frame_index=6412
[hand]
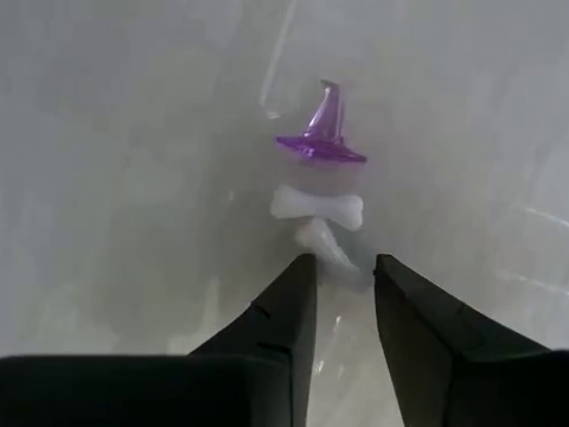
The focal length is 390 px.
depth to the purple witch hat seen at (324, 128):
0.107 m
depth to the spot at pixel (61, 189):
0.110 m
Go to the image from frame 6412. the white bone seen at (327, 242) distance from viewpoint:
0.110 m
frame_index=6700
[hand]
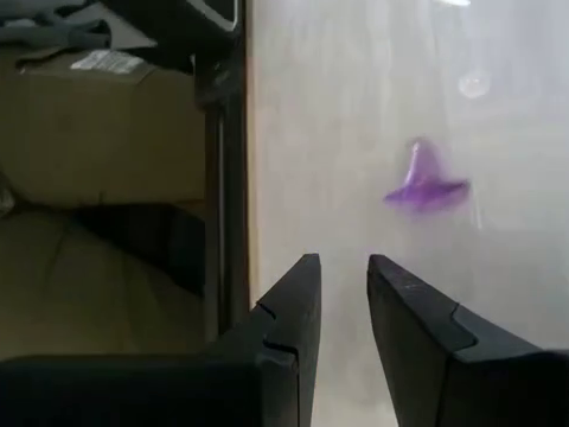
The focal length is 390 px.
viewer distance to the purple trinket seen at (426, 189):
0.118 m
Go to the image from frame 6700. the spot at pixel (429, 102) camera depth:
0.122 m
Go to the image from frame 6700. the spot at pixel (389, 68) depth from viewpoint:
0.130 m
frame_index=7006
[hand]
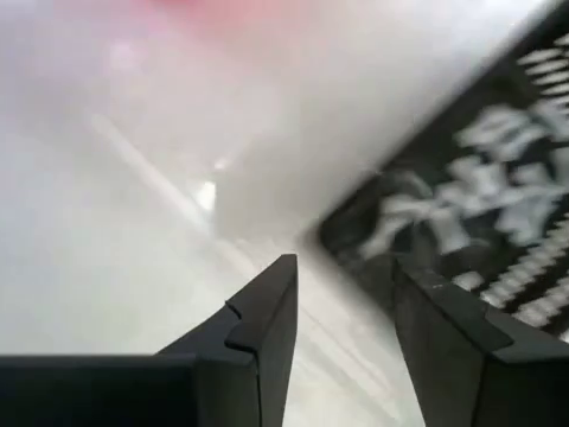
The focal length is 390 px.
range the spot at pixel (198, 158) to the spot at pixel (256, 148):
0.031 m
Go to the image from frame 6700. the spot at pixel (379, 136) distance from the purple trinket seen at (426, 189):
0.024 m
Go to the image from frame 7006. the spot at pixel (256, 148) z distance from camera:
0.208 m
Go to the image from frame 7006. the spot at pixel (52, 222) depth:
0.216 m
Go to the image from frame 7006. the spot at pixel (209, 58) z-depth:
0.203 m
